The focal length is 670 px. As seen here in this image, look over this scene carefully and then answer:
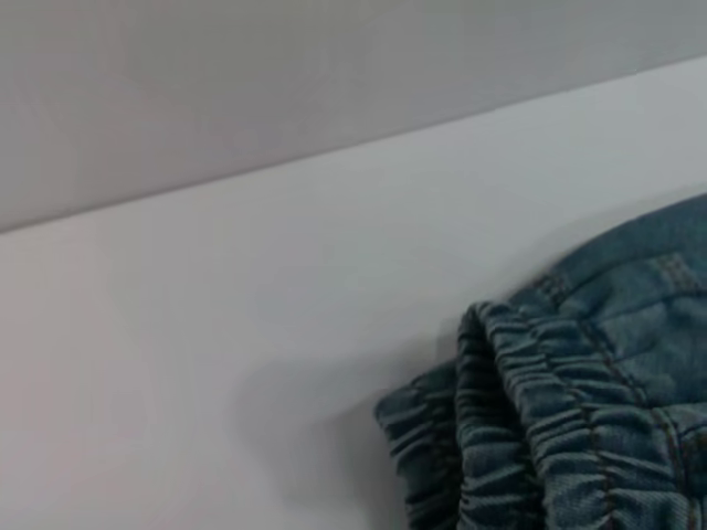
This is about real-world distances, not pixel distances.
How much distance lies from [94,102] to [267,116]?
2.94 inches

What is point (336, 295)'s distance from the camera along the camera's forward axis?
29.1 centimetres

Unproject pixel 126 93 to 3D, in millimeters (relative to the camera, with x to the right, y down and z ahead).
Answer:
(-88, -71, 273)

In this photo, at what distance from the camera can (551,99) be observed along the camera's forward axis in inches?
14.07

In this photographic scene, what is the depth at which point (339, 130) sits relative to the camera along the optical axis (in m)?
0.331

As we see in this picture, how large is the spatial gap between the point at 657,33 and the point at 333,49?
7.04 inches

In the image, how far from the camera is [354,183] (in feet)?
1.074

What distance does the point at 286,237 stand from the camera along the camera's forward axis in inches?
12.20

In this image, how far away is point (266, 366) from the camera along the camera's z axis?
0.274 m

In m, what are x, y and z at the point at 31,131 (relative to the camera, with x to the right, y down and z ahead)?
(-0.127, -0.056, 0.275)

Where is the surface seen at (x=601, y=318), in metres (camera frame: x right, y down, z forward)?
(0.101, 0.019, 0.268)

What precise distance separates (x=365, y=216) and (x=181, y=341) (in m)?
0.101

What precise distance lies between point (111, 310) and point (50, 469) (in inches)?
2.72

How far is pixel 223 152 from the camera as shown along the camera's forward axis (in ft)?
1.046

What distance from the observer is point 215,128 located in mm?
305

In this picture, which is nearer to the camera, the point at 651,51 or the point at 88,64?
the point at 88,64

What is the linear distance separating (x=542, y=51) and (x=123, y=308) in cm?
23.3

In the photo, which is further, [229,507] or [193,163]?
[193,163]

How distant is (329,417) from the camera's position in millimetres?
261

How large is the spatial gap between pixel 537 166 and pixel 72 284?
0.734ft
